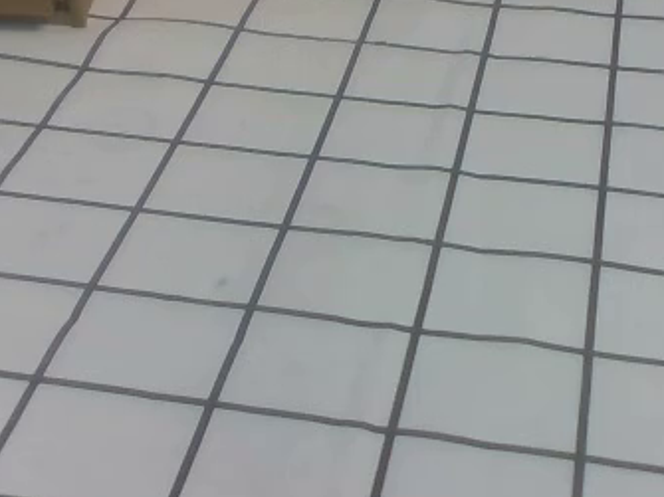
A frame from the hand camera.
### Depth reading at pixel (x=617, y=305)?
The camera is 13.4 inches from pixel (x=617, y=305).

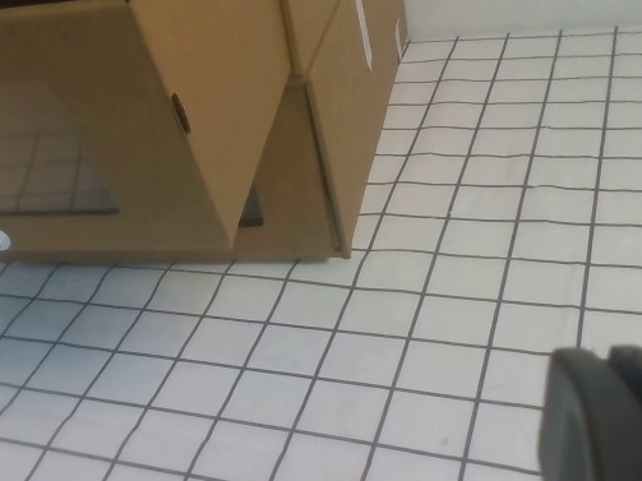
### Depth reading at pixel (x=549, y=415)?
The camera is 4.5 inches from pixel (x=549, y=415).

